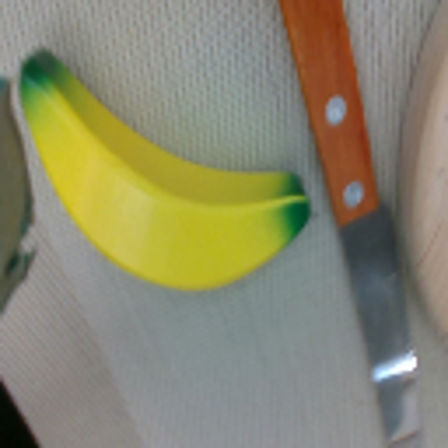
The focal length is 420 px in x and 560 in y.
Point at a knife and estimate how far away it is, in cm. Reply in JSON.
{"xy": [344, 183], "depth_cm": 14.1}
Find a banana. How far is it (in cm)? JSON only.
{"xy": [162, 197], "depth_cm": 12.1}
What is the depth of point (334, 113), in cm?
13.5
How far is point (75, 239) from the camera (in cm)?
15.4
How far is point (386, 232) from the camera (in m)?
0.149
